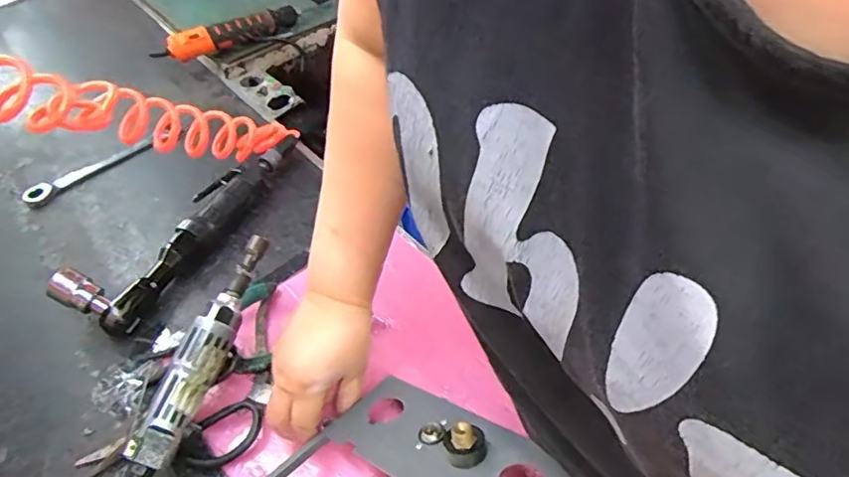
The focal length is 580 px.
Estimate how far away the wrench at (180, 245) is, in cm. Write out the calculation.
Edges: (46, 293), (293, 148)
True span across the line of sight ≈ 33.5 cm
Apparent span = √((293 - 46)² + (293 - 148)²) = 286 px
Distance from the camera = focal length · true span / apparent span = 580 · 33.5 / 286 = 67.9 cm
